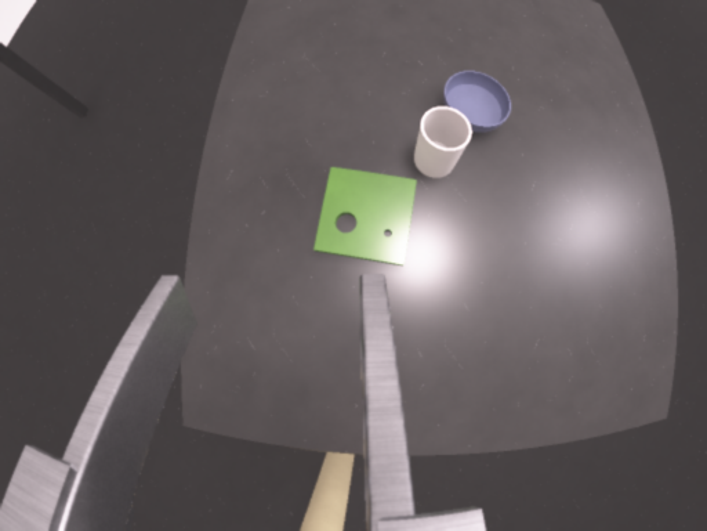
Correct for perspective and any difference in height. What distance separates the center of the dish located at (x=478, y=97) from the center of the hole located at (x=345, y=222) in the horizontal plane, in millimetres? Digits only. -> 224
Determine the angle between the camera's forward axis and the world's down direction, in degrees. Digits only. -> 8
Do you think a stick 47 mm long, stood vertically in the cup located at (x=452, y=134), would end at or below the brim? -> yes
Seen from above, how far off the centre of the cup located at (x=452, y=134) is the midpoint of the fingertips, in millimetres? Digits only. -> 201
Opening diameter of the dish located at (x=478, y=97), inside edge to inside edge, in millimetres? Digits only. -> 83
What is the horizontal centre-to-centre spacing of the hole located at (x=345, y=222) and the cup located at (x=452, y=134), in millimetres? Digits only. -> 131
